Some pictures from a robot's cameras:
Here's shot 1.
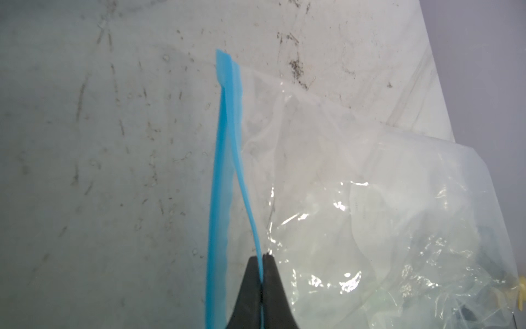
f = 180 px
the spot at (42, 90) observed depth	0.079 meters
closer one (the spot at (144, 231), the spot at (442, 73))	The spot at (144, 231)
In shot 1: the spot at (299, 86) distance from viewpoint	0.155 meters
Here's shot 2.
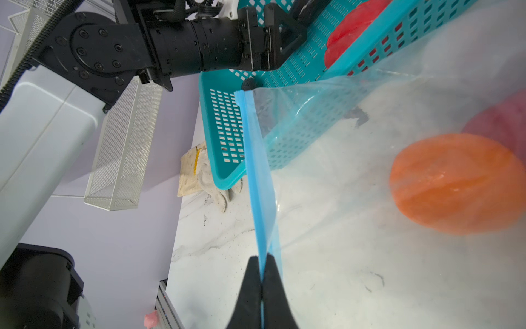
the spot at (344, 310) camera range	0.198 meters
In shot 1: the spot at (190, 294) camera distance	0.098 meters
